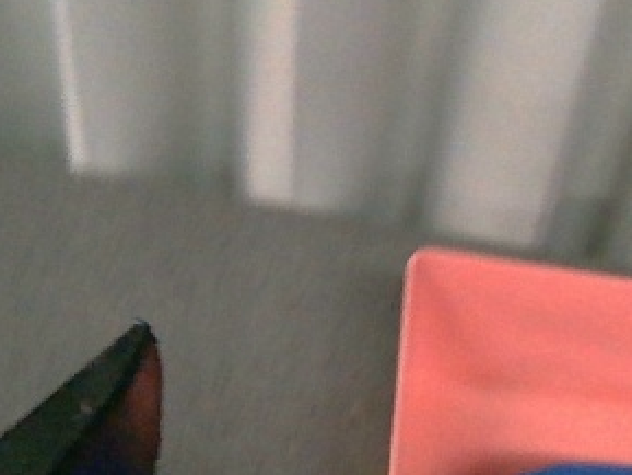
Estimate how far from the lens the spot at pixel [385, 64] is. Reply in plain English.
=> 60.9 centimeters.
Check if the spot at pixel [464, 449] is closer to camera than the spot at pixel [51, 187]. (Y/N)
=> Y
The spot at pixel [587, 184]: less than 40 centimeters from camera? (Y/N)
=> N
